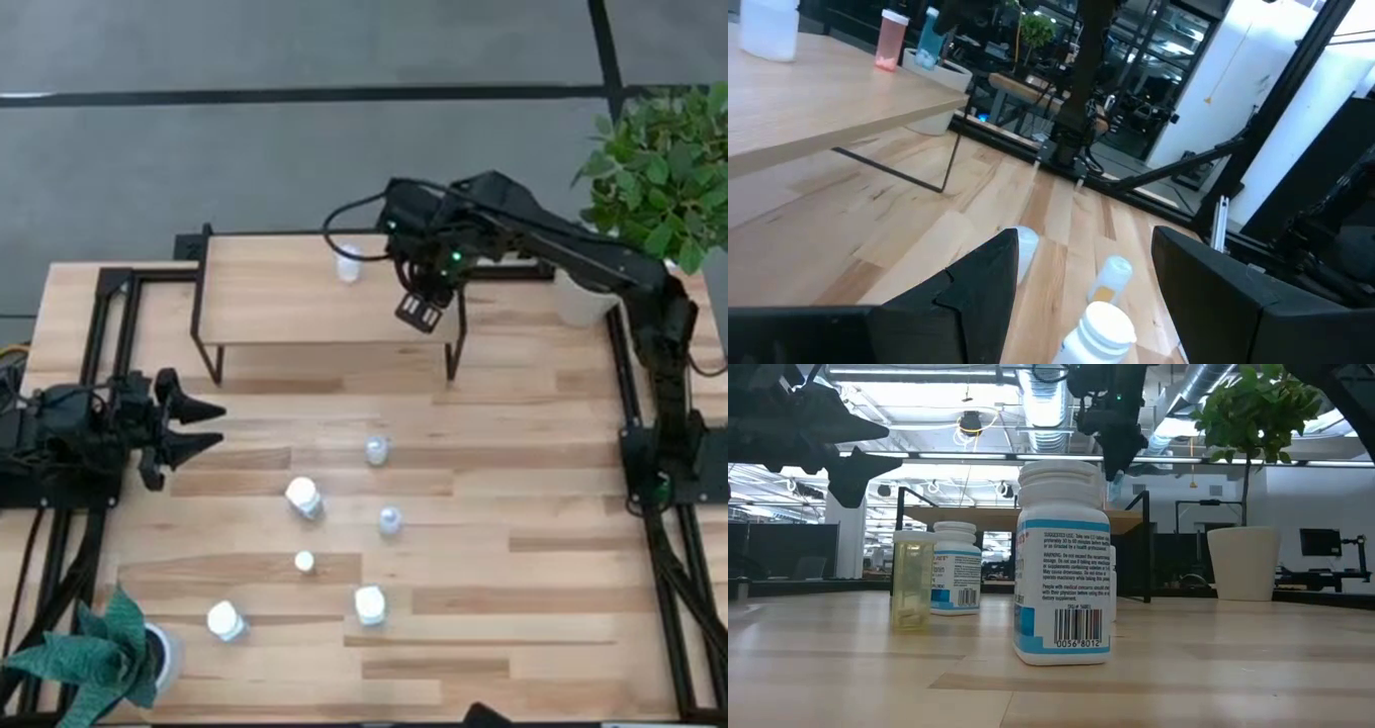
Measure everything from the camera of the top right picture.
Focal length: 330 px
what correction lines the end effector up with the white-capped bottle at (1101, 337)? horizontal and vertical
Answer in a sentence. 22 millimeters right and 120 millimeters down should do it.
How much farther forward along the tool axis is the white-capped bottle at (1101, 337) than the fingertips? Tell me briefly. 80 millimeters in the pointing direction.
